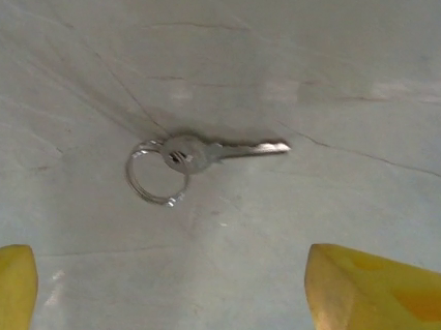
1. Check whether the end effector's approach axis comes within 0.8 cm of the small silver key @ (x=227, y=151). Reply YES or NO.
NO
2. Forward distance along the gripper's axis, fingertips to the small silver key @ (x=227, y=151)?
4 cm
